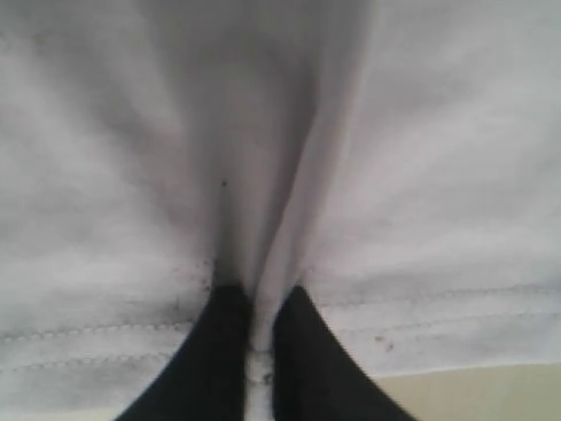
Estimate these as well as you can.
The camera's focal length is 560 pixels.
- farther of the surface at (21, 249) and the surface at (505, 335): surface at (505, 335)
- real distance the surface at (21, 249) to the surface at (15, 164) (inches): 0.7
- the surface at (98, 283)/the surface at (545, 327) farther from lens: surface at (545, 327)
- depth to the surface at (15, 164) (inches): 3.9
